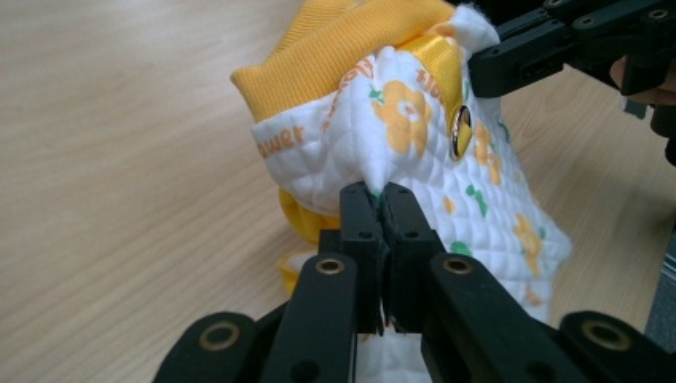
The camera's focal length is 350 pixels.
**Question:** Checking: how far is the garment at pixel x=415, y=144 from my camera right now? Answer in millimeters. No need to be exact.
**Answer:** 122 millimeters.

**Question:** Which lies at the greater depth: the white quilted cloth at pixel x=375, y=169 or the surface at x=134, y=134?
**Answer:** The surface at x=134, y=134.

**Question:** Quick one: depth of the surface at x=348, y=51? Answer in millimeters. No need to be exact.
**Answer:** 144 millimeters.

